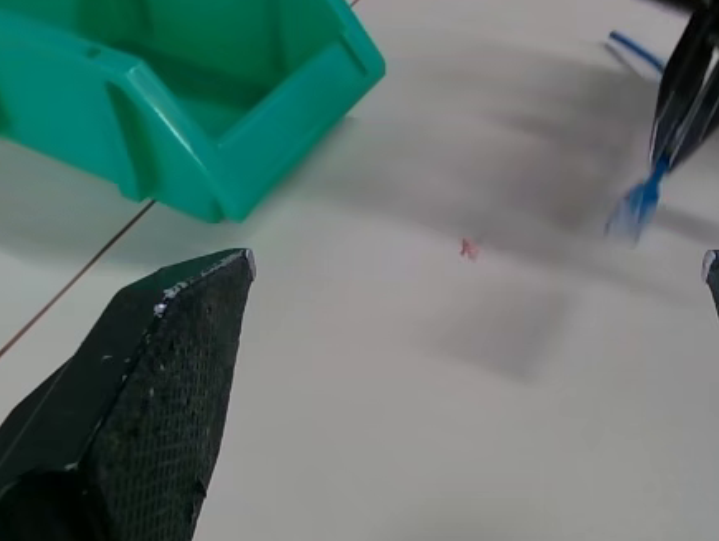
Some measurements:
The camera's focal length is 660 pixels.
Depth of the point at column 499, row 268 from the viewer (centimeters)? Roughly is fine. Reply in plain English.
It's about 26 centimeters away.
How far away from the viewer does the point at column 142, row 449 sit (centimeters)? Roughly is fine. Reply in plain English.
It's 7 centimeters away.
How far away from the viewer does the point at column 144, row 536 sit (centimeters)? Roughly is fine. Reply in plain English.
Around 7 centimeters.
Along the viewing direction, how far away is the point at column 5, row 343 (centimeters)? Roughly is fine. Reply in plain English.
24 centimeters from the camera.
Which one's nearer, the point at column 149, row 533 or the point at column 154, row 108? Reply in plain English.
The point at column 149, row 533 is the nearer one.
Quick sanity check: the point at column 546, row 258 more than 16 centimeters out from the camera?
Yes
